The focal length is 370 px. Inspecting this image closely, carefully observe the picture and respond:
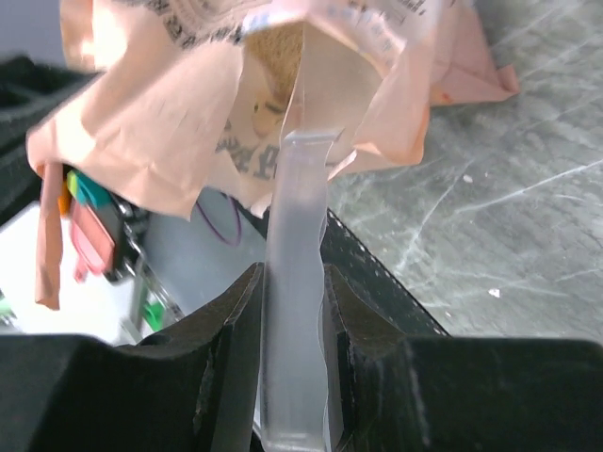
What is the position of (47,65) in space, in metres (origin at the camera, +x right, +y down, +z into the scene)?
(-0.149, -0.091, 0.209)

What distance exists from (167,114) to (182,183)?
0.101 feet

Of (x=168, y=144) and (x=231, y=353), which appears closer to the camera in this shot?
(x=231, y=353)

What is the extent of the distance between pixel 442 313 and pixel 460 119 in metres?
0.191

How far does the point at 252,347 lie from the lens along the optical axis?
0.344ft

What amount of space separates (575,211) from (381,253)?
18.0 centimetres

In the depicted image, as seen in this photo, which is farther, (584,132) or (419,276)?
(419,276)

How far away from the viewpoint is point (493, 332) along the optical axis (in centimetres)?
34.4

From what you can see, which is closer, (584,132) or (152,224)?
(584,132)

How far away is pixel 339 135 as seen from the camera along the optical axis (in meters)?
0.165

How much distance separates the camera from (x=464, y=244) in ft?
1.090

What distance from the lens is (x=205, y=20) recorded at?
18.9 centimetres

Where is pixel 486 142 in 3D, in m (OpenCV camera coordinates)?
(0.141, -0.064, 0.291)

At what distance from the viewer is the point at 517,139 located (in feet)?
0.903

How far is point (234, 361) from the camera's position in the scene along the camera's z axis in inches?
3.18

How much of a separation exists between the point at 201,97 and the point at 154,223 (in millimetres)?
625

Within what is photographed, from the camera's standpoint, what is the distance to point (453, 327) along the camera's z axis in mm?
371
